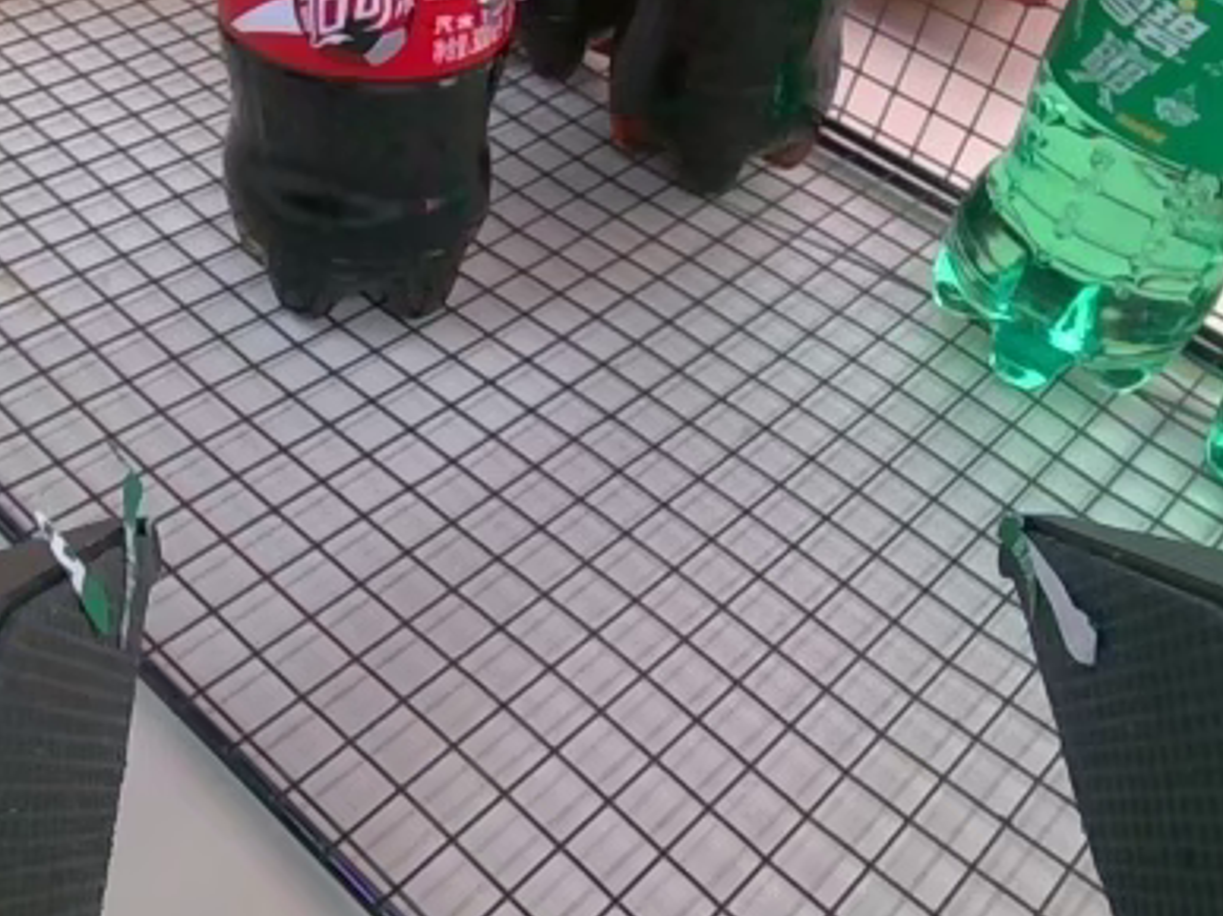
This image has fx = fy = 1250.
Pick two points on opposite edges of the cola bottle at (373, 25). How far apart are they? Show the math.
Real size ≈ 5.9 cm
Endpoints: (222, 25), (510, 25)
Size in pixels = 510 - 222 = 288 px
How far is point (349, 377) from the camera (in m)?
0.284
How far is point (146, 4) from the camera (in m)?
0.390
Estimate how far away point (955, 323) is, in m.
0.327
